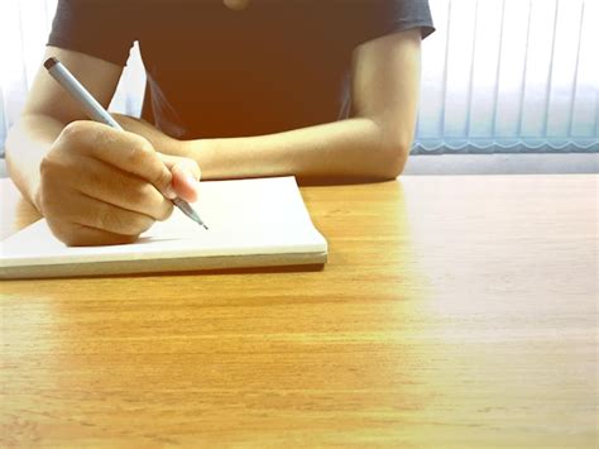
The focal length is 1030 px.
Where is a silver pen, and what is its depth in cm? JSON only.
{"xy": [100, 115], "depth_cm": 60.6}
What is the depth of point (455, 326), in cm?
46.9
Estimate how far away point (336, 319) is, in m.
0.476
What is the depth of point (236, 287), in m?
0.514
